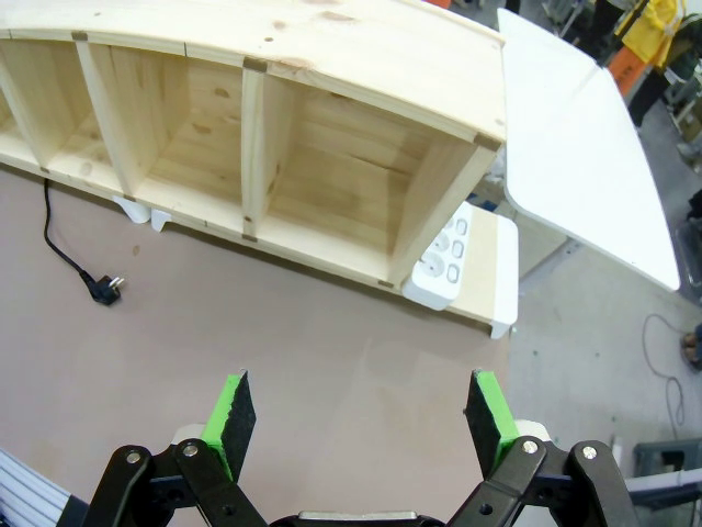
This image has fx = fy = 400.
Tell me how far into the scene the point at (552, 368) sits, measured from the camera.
1623 millimeters from the camera.
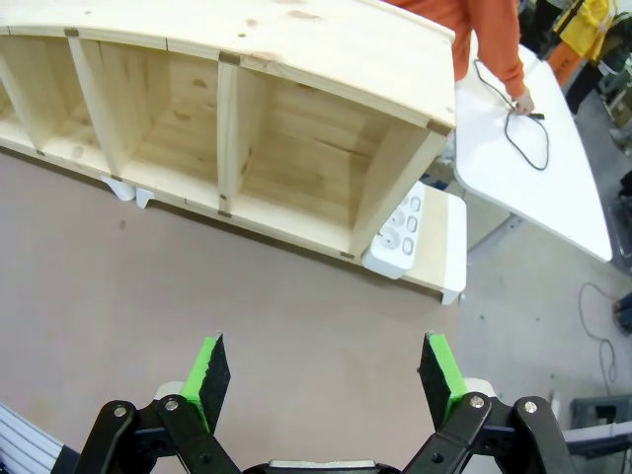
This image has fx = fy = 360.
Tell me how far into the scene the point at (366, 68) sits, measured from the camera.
292 millimeters from the camera.
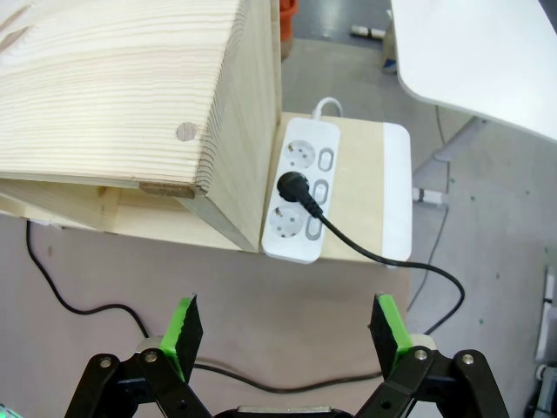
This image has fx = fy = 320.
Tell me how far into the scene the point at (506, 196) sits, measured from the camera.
1361 millimeters from the camera.
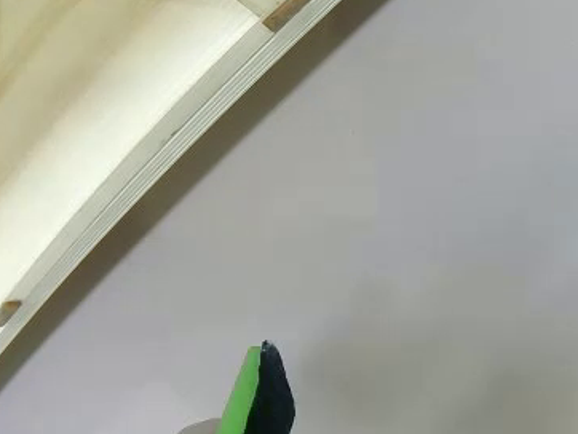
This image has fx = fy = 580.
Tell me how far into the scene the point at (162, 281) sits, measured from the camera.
291 millimeters from the camera.
